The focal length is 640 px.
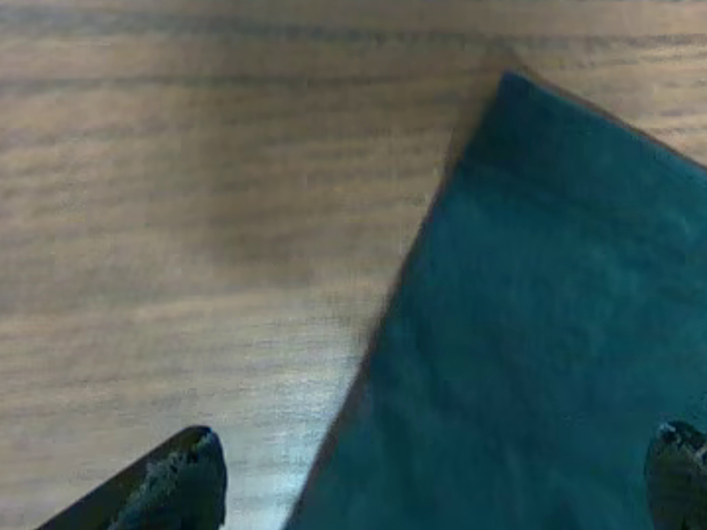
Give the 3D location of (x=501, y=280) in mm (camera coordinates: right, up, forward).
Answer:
(39, -4, 167)

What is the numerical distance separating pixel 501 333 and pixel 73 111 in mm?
125

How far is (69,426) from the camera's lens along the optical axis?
179 millimetres

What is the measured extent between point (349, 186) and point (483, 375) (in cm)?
6.1

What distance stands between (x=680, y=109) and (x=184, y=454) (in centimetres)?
14.5

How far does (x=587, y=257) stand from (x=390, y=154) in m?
0.059

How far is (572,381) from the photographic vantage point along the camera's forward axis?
0.168 m

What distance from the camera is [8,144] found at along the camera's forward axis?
6.84 inches

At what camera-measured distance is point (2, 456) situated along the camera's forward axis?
181 millimetres

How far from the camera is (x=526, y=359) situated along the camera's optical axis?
0.168 m

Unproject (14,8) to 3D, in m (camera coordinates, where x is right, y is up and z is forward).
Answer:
(-0.085, 0.065, 0.170)

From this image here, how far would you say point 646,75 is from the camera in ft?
0.520

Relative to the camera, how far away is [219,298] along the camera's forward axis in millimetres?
173

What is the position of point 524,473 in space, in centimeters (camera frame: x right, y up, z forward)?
(4.7, -5.6, 17.1)

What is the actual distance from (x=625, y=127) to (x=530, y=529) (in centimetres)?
11.1

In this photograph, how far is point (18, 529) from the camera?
7.19 inches

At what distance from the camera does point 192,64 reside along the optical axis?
0.168m

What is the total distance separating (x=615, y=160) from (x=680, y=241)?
0.028m
